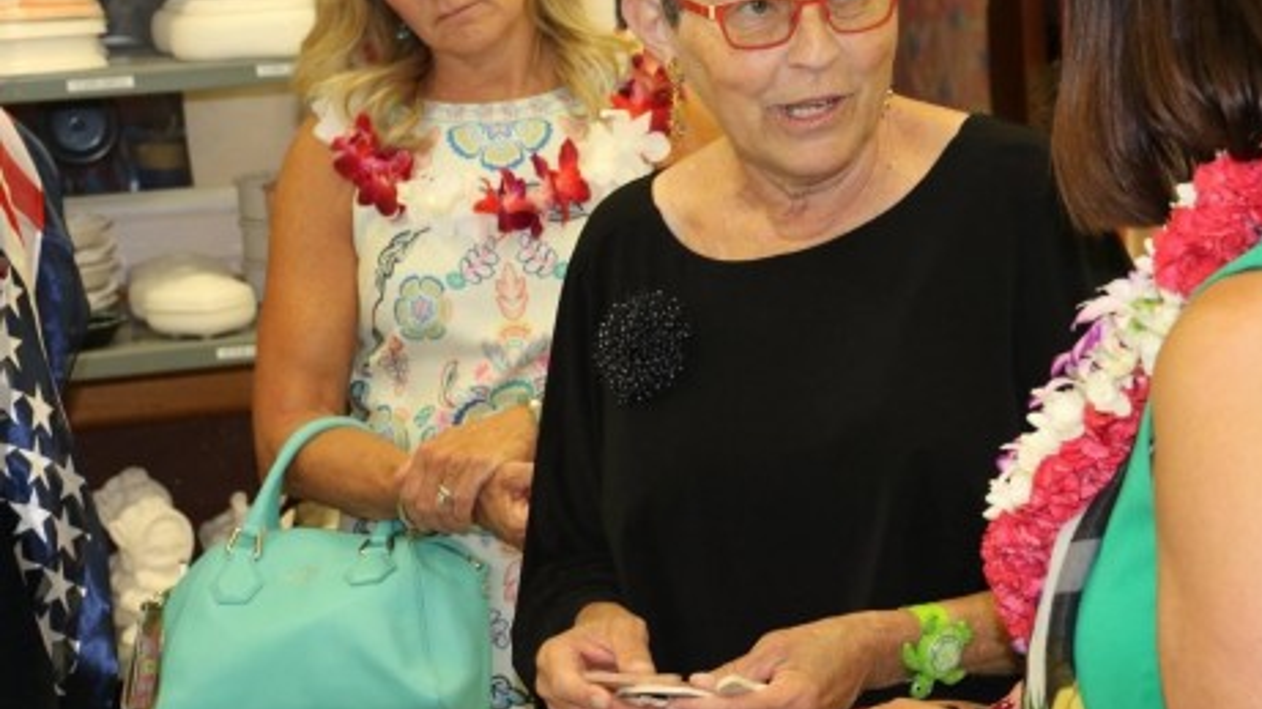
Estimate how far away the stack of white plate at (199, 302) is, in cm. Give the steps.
Edge pixels: (127, 298), (256, 299)
Real size ≈ 22.2 cm
Size in the image = √((256 - 127)² + (299 - 298)²) = 129 px
Focal length ≈ 2290 px
Depth = focal length · real size / size in the image = 2290 · 22.2 / 129 = 394.1 cm
